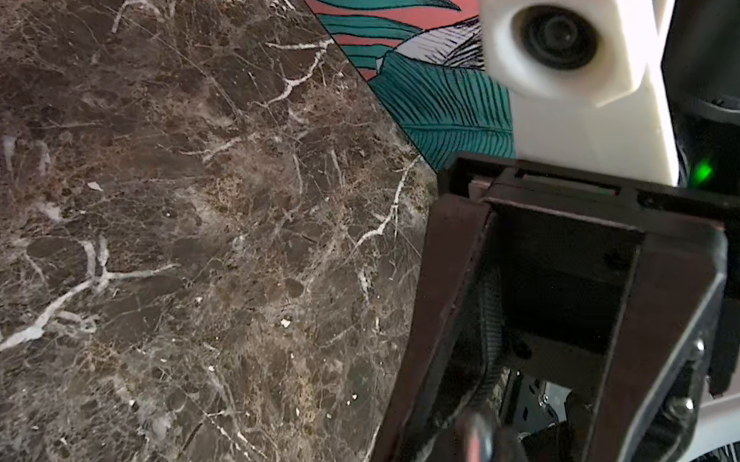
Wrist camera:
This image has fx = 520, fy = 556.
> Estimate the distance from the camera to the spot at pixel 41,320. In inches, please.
13.3 inches
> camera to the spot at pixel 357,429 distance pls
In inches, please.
17.3 inches
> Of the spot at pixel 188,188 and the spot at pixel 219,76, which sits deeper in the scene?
the spot at pixel 219,76
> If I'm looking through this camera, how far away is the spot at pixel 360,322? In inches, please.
19.2 inches
